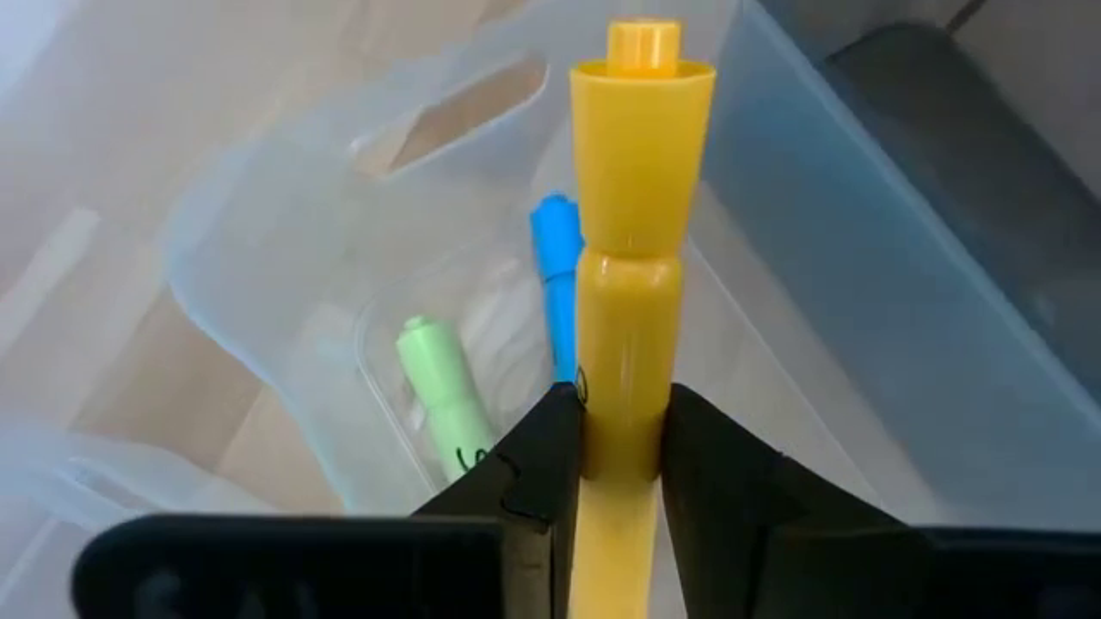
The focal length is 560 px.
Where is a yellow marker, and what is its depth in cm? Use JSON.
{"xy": [640, 91], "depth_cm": 7.0}
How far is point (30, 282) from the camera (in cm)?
18.8
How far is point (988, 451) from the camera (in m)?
0.15
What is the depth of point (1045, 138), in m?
0.21
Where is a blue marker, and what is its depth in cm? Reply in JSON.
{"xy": [556, 222], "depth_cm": 18.3}
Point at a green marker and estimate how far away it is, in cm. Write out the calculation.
Pixel: (430, 349)
Opposite edges: (424, 402), (474, 382)
Size in pixels = √((474 - 424)² + (402 - 382)²) = 54 px
Actual size ≈ 1.6 cm
Distance = focal length × actual size / size in pixels = 560 × 1.6 / 54 = 16.6 cm
